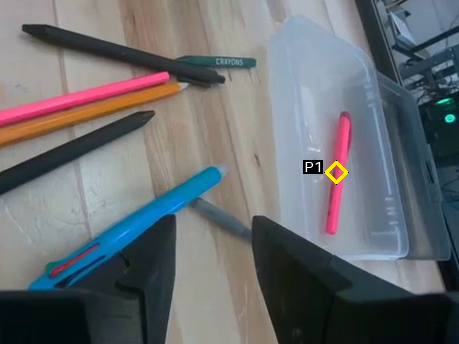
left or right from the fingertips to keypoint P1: right
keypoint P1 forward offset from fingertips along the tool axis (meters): 0.184
